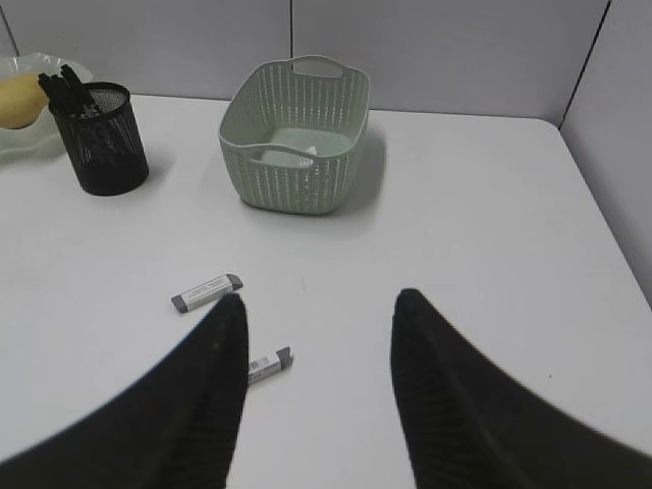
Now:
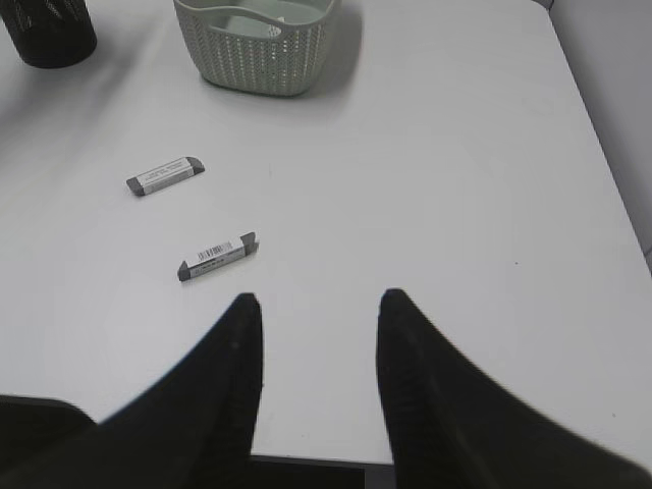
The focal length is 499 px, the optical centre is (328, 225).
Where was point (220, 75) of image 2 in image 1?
[258, 199]
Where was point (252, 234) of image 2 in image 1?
[287, 349]
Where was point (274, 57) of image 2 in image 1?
[307, 183]
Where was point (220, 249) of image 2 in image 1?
[257, 364]
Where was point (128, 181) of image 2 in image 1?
[173, 299]
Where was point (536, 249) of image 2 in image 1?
[567, 360]
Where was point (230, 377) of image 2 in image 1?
on the gripper
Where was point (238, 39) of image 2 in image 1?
[276, 169]
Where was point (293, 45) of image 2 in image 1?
[324, 172]
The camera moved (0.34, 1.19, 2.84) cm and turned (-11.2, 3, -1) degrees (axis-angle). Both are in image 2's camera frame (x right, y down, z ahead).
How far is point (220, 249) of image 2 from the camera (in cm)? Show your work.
Same point in image 1: (257, 364)
Lens distortion: small
With the camera's turn undone = (257, 364) rotated by (11.2, -3, 1) degrees = (231, 262)
Parallax in y = 262 − 249 = 13 px
Pixels from centre = 262 − 225 = 37 px
Depth = (focal length × move down − pixels from centre × move ahead) ÷ parallax = (499 × 1.19 − 37 × 2.84) ÷ 13 = (593.81 − 105.08) ÷ 13 = 488.73 ÷ 13 = 37.6 cm
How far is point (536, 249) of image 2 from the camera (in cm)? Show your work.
Same point in image 1: (567, 360)
Lens distortion: small
With the camera's turn undone = (567, 360) rotated by (11.2, -3, 1) degrees = (527, 261)
Parallax in y = 261 − 249 = 12 px
Pixels from centre = 261 − 225 = 36 px
Depth = (focal length × move down − pixels from centre × move ahead) ÷ parallax = (499 × 1.19 − 36 × 2.84) ÷ 12 = (593.81 − 102.24) ÷ 12 = 491.57 ÷ 12 = 41.0 cm
